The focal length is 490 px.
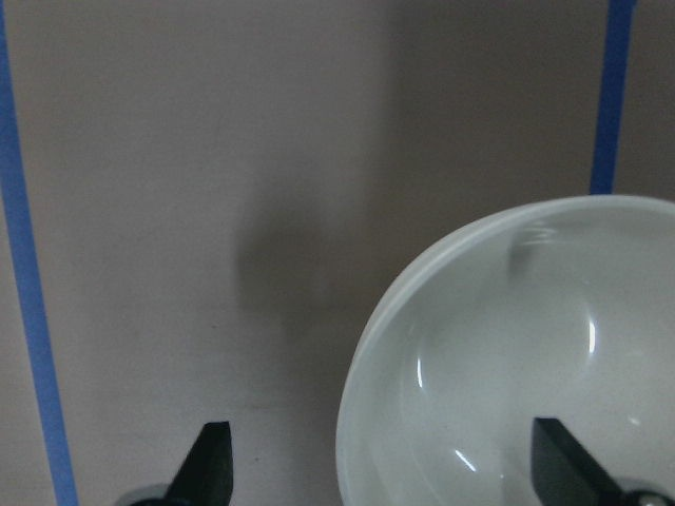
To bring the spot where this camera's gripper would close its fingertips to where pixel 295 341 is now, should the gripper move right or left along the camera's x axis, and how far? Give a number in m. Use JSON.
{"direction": "left", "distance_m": 0.032}

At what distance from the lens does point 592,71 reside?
193 millimetres

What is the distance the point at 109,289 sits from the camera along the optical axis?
20.3 centimetres

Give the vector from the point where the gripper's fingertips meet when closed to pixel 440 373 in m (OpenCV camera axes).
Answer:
(0.031, -0.006, 0.054)

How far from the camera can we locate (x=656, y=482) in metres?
0.195

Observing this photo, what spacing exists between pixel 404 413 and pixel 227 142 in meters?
0.137

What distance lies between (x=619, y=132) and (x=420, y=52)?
0.088 metres

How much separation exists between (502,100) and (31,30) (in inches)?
7.11

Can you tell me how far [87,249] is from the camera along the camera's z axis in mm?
199

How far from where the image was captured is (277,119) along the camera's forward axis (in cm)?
19.1

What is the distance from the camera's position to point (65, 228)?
19.6 cm

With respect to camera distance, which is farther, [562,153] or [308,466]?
[308,466]

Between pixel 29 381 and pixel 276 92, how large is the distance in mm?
162

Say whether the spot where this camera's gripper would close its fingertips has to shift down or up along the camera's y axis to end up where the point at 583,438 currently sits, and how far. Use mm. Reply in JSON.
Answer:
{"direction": "down", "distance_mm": 23}

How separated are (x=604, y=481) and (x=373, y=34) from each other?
162 millimetres

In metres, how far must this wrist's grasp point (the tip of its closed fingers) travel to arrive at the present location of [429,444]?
0.068

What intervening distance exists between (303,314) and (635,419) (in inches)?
5.78

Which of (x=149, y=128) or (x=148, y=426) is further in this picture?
(x=148, y=426)

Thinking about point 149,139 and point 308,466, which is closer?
point 149,139

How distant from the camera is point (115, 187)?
0.194m

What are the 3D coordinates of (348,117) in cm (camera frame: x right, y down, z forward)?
(0.3, -5.4, 19.2)

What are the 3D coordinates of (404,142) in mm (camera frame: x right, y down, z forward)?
(26, -45, 195)

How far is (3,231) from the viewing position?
19.5cm

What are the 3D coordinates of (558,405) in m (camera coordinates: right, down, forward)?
(0.098, 0.068, 0.219)

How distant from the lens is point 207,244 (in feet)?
0.659
